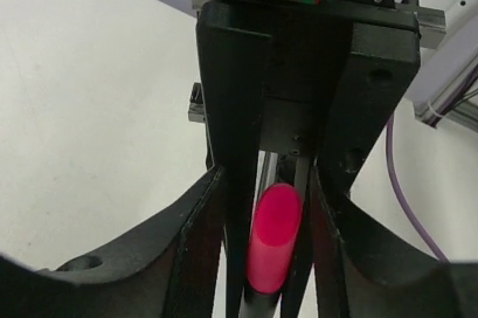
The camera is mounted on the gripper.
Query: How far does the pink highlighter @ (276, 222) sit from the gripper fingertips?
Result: Distance from the claw tips to the pink highlighter @ (276, 222) is estimated at 1.2 cm.
